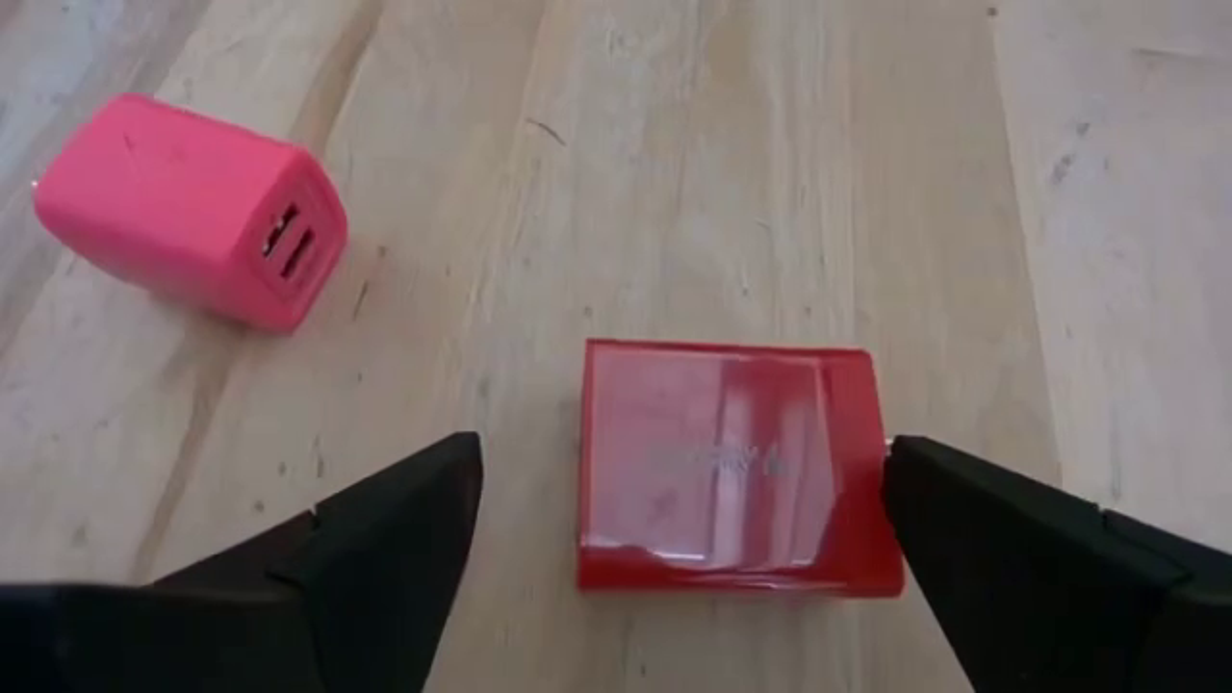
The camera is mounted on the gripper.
> A crop window is centered on the pink cube at pixel [183, 208]. To re-center it on the flat red block at pixel [732, 489], which way should it slide, right or left?
a. right
b. left
a
> In image coordinates where y increases downward, which object has the bigger y value: the pink cube at pixel [183, 208] or the flat red block at pixel [732, 489]?
a. the flat red block
b. the pink cube
a
> Which side of the flat red block at pixel [732, 489] is the inner side, facing the pink cube at pixel [183, 208], in the image, right or left?
a. left
b. right
a
